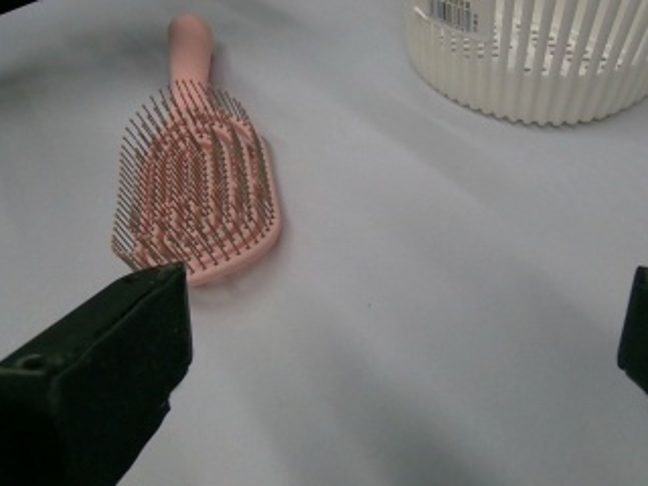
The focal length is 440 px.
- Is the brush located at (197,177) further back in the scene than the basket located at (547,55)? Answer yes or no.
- Yes.
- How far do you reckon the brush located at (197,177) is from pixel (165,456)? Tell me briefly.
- approx 12.9cm
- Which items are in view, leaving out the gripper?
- A pink hairbrush and a white basket
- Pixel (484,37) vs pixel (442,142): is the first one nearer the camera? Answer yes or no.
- Yes.
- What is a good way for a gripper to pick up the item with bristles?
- Close the jaws around its smooth handle and lift it gently, keeping clear of the bristles.
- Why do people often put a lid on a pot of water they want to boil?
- The lid traps heat, so the water boils sooner.
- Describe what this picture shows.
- A pink hairbrush lies bristles up on a pale surface near a white slatted basket, with dark gripper jaws at the edges of the view.
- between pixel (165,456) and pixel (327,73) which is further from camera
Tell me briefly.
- Farther: pixel (327,73)
